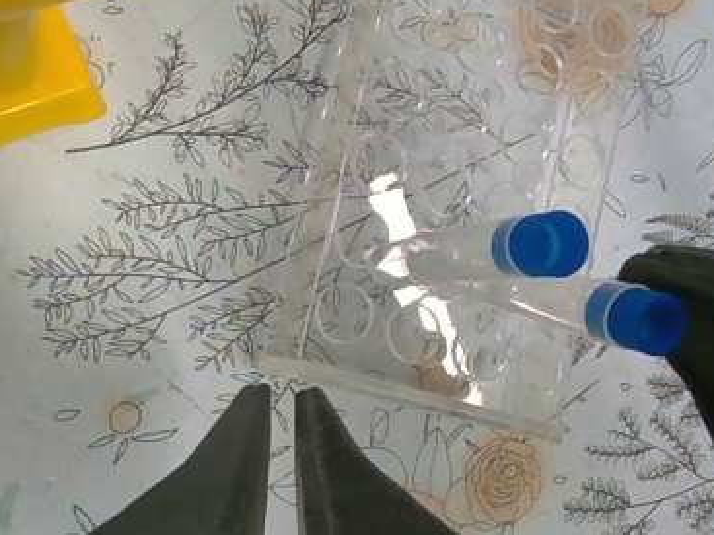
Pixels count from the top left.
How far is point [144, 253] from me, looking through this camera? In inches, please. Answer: Estimated at 8.4 inches.
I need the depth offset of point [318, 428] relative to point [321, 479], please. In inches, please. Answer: Roughly 0.8 inches.
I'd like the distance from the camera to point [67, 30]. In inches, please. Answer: Its depth is about 7.7 inches.
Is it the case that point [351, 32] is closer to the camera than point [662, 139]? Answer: yes
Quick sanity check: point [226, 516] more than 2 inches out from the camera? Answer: yes
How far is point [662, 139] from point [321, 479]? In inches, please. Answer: ~8.7 inches
